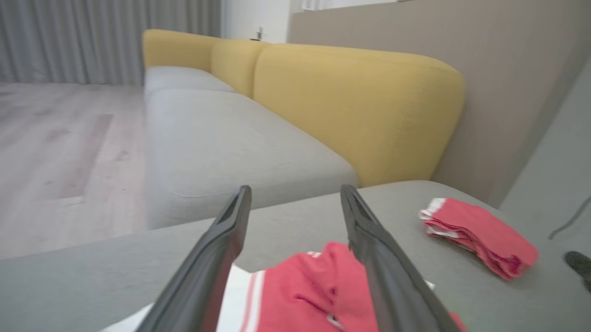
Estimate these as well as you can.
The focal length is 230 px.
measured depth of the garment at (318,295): 20.2 cm
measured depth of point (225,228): 7.9 cm
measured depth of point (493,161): 69.1 cm
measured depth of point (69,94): 204.8 cm
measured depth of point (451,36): 74.7 cm
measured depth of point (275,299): 20.5 cm
